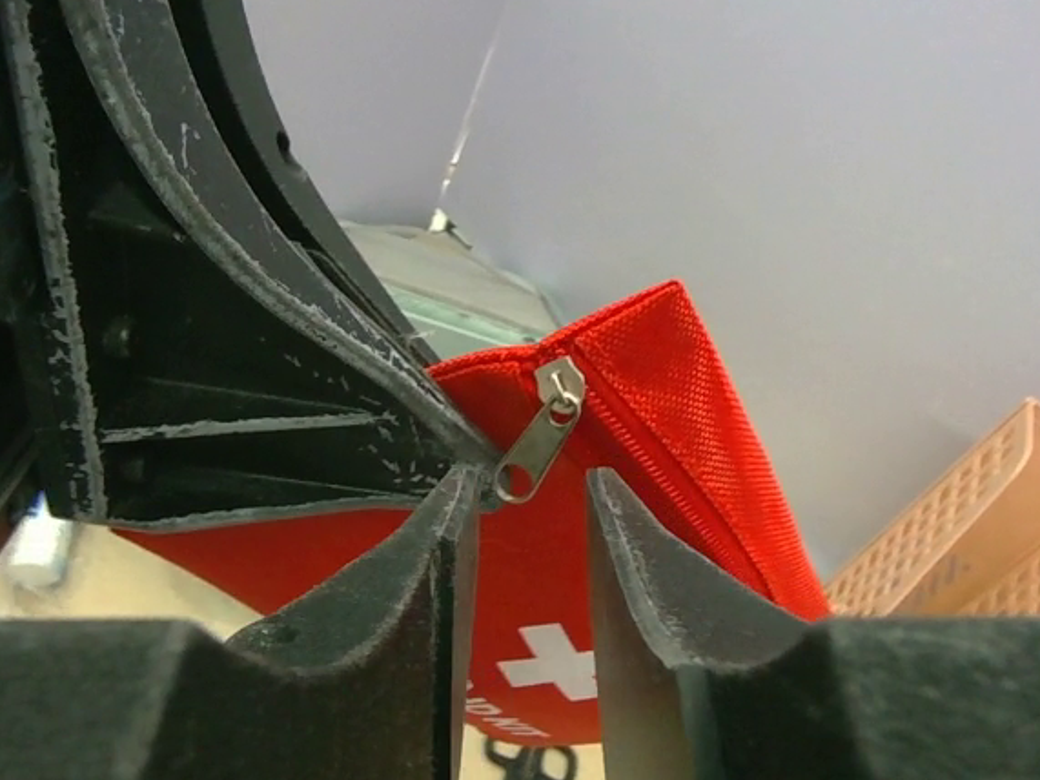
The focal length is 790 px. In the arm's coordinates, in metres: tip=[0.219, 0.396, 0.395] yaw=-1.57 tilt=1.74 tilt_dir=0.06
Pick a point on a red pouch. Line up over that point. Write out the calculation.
Red pouch: pixel (662, 429)
Where the gripper would land: (529, 484)
Error right in the picture ~ 0.022 m
Error up in the picture ~ 0.008 m
Picture right, in the arm's axes = (cos(yaw), sin(yaw)) = (cos(-1.57), sin(-1.57)) = (0.001, -1.000)
Picture up, in the arm's axes = (-sin(yaw), cos(yaw)) = (1.000, 0.001)
Move = error right * picture right + error up * picture up = 0.022 * (0.001, -1.000) + 0.008 * (1.000, 0.001) = (0.008, -0.022) m
Goal = tip + move = (0.219, 0.396) + (0.008, -0.022) = (0.227, 0.374) m
Length of the move = sqrt(0.008**2 + (-0.022)**2) = 0.023 m
Lined up before moving (within 0.02 m)? 0.023 >= 0.02, so no
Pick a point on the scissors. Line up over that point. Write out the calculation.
Scissors: pixel (527, 779)
Where the gripper would land: (529, 484)
Error right in the picture ~ 0.133 m
Error up in the picture ~ 0.120 m (measured parallel to the ground, though from here the point appears below the landing spot)
Picture right, in the arm's axes = (cos(yaw), sin(yaw)) = (cos(-1.57), sin(-1.57)) = (0.001, -1.000)
Picture up, in the arm's axes = (-sin(yaw), cos(yaw)) = (1.000, 0.001)
Move = error right * picture right + error up * picture up = 0.133 * (0.001, -1.000) + 0.120 * (1.000, 0.001) = (0.120, -0.133) m
Goal = tip + move = (0.219, 0.396) + (0.120, -0.133) = (0.339, 0.263) m
Length of the move = sqrt(0.120**2 + (-0.133)**2) = 0.179 m
Lined up before moving (within 0.02 m)? 0.179 >= 0.02, so no
